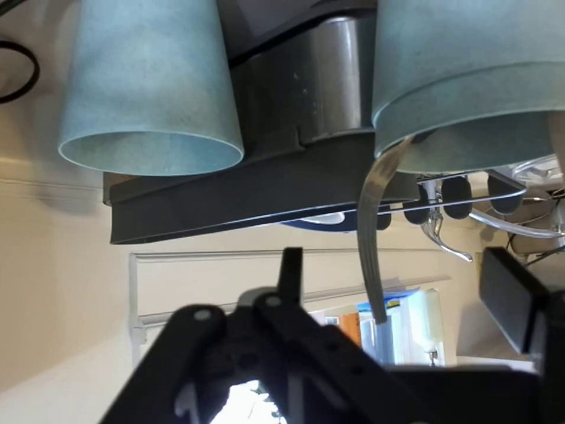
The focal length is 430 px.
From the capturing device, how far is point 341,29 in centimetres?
23.3

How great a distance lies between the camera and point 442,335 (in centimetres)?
109.9

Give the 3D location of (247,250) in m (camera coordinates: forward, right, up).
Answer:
(0.648, -0.051, -0.058)

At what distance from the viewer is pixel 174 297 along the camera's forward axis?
54.8 cm

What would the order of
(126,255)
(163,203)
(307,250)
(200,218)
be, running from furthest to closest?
(307,250) → (126,255) → (163,203) → (200,218)

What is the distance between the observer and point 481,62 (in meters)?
0.134

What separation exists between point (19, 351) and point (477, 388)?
0.455 metres

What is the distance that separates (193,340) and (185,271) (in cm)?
47.8

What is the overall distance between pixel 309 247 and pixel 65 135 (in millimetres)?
581

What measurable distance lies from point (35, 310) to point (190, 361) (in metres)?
0.411

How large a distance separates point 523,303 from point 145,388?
108 mm

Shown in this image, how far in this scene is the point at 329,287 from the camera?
78.5cm

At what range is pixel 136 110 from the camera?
0.188m

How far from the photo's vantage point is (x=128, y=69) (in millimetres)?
197

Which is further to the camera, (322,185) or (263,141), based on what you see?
(263,141)

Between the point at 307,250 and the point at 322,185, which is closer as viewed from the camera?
the point at 322,185

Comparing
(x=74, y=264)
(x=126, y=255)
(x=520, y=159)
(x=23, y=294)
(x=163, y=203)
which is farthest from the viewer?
(x=126, y=255)

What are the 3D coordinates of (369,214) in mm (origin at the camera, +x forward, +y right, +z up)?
(178, 36, -1)

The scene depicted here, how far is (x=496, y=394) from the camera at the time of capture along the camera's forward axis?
0.085 metres

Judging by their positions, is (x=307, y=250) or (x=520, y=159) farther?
(x=307, y=250)

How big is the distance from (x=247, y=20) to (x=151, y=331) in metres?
0.358

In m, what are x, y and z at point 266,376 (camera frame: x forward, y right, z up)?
(0.120, -0.004, -0.045)

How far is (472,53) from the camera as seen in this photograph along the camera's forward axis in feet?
0.445
